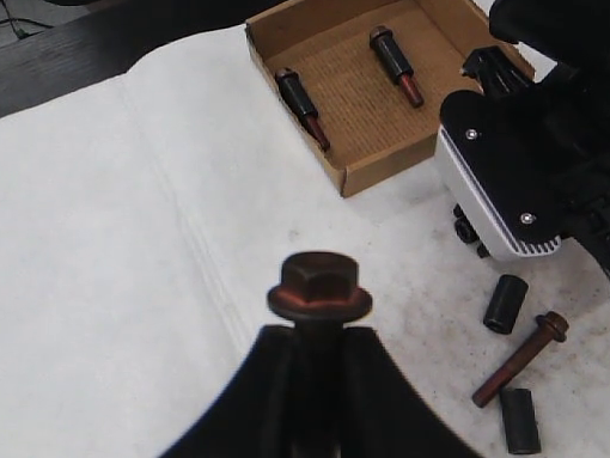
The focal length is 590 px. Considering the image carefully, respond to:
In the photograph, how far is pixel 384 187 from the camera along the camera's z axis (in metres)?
0.422

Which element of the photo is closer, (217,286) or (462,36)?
(217,286)

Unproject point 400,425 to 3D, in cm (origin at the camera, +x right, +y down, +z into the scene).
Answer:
(1.3, 2.6, 8.1)

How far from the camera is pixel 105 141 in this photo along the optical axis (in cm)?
44.3

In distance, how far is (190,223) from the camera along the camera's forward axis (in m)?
0.412

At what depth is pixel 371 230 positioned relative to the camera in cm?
40.8

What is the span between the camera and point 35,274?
39.9 centimetres

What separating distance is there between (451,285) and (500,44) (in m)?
0.182

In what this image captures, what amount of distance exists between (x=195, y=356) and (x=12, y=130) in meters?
0.231

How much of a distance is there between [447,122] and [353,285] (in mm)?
175

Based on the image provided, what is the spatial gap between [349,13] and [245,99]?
0.117m

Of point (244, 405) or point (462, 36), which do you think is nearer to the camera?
point (244, 405)

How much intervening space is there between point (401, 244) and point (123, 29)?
0.296m

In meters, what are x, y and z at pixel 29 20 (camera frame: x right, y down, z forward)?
(-0.694, -0.525, 1.481)

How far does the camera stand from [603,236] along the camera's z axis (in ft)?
0.922

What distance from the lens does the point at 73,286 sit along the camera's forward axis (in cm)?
39.5

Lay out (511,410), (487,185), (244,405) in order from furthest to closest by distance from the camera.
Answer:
(511,410) > (487,185) > (244,405)

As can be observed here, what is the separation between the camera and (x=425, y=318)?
0.381 meters

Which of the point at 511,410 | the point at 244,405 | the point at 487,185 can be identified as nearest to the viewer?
the point at 244,405

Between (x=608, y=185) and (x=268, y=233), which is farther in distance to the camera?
(x=268, y=233)

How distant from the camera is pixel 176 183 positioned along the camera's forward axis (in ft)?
1.398

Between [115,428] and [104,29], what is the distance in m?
0.322

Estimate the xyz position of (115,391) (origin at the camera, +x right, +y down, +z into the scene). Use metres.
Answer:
(-0.115, 0.099, 0.366)
